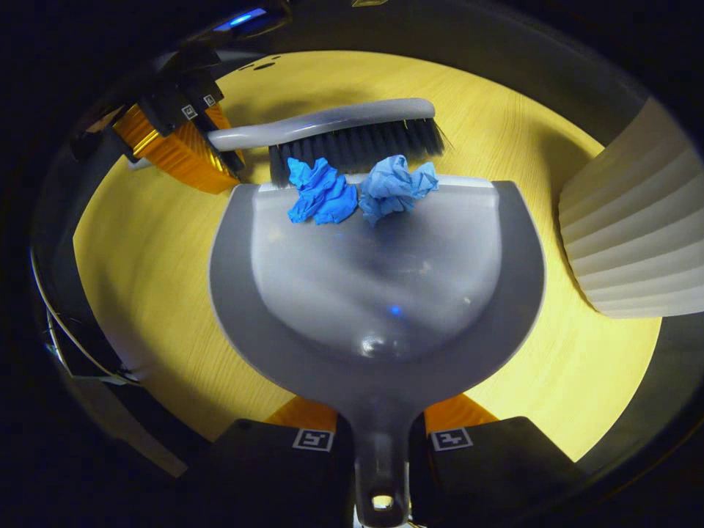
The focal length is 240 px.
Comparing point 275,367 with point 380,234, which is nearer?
point 275,367

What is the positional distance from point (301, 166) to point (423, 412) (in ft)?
0.566

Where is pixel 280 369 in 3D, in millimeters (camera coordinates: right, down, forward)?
(-39, 63, 109)

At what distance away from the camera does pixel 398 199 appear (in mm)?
142

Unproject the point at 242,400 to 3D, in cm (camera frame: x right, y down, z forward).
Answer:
(-9.1, 12.0, 14.1)

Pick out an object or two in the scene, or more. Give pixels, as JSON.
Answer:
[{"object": "counter", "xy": [140, 279]}, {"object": "ribbed bin", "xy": [639, 227]}]

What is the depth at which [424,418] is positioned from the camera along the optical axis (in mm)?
75

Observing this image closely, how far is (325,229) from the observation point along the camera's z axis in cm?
15.4

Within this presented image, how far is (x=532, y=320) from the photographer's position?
0.094m

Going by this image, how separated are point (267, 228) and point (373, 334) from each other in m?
0.109

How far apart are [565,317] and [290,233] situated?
0.753 ft

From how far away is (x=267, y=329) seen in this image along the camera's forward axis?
0.132 meters

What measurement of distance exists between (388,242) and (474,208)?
0.221 ft

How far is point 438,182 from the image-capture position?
146mm

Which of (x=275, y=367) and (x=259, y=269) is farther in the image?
(x=259, y=269)

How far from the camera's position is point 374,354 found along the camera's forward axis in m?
0.135

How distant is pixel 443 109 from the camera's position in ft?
0.676
